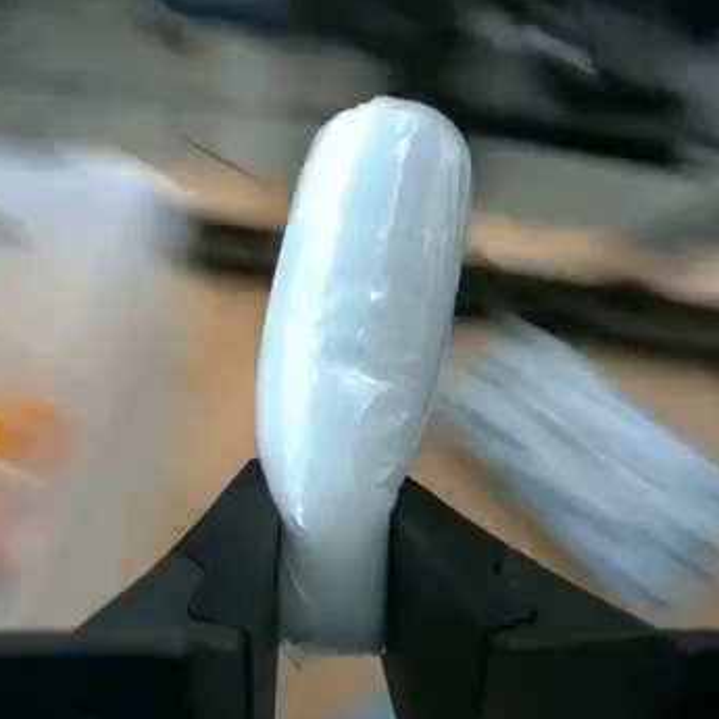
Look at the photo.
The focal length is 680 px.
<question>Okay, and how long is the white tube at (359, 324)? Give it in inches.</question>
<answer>2.9 inches</answer>
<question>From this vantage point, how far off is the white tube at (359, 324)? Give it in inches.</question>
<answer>3.5 inches</answer>
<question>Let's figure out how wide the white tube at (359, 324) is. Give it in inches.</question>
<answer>1.0 inches</answer>
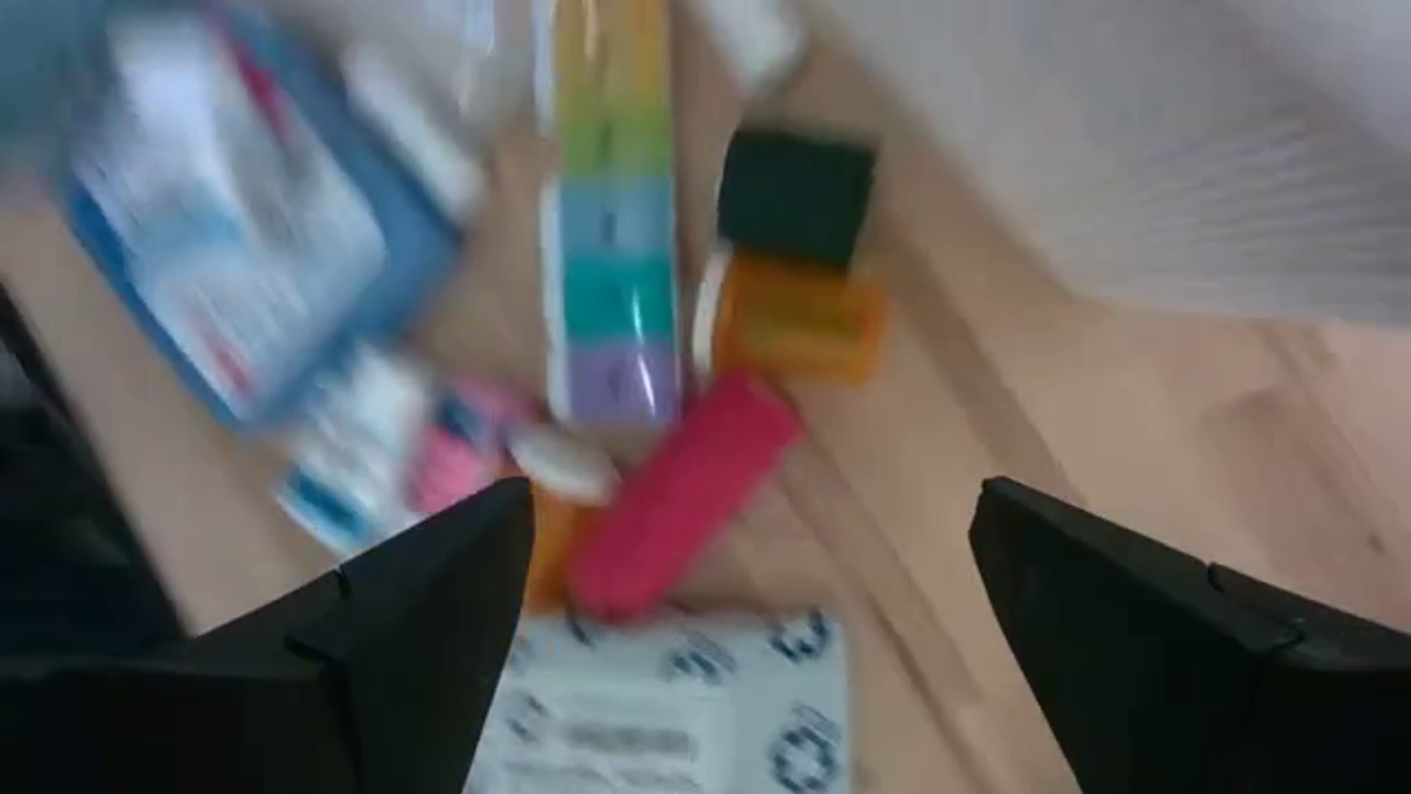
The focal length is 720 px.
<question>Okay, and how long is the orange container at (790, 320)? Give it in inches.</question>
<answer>3.1 inches</answer>
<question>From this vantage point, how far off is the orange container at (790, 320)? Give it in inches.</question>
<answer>11.0 inches</answer>
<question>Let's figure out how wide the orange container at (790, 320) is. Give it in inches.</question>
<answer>1.8 inches</answer>
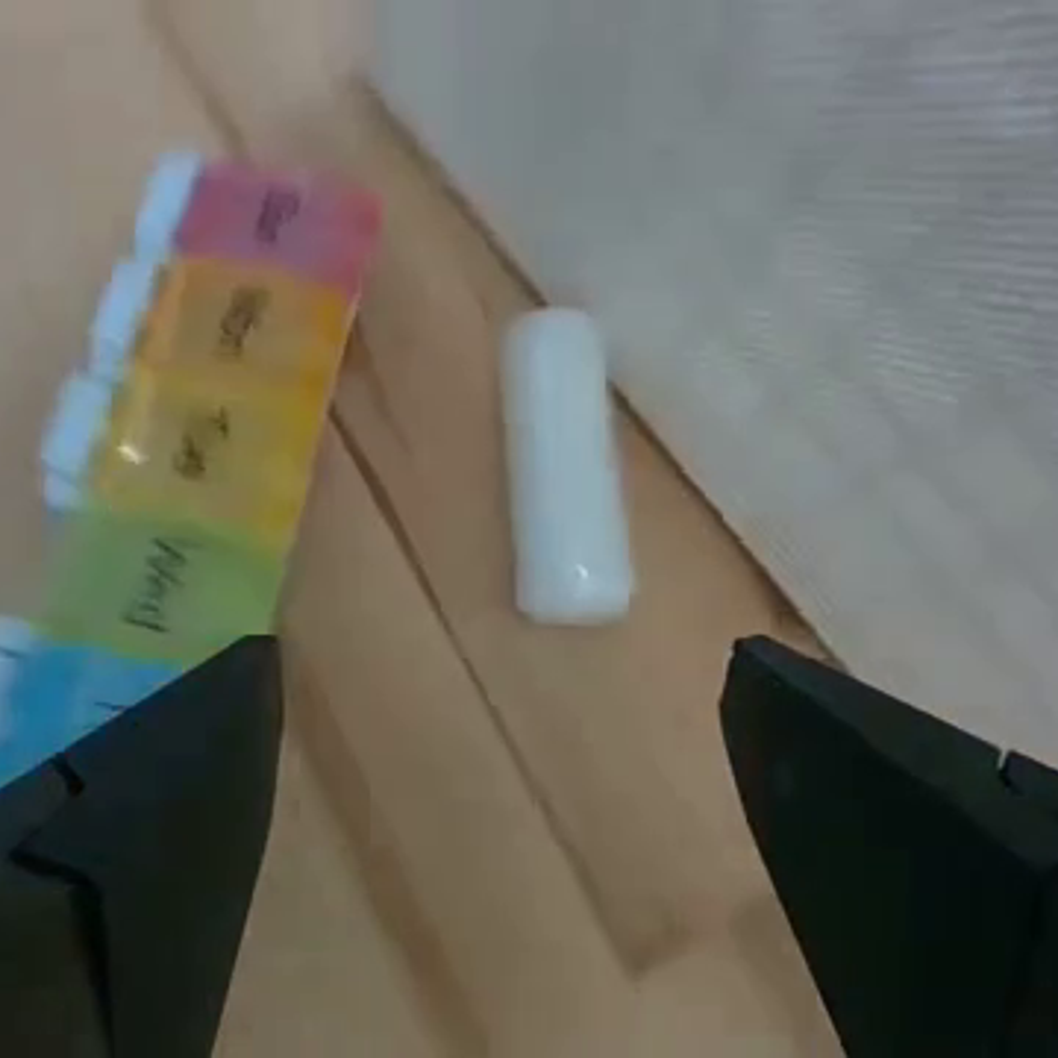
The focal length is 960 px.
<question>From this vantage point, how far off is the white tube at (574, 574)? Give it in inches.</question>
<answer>8.8 inches</answer>
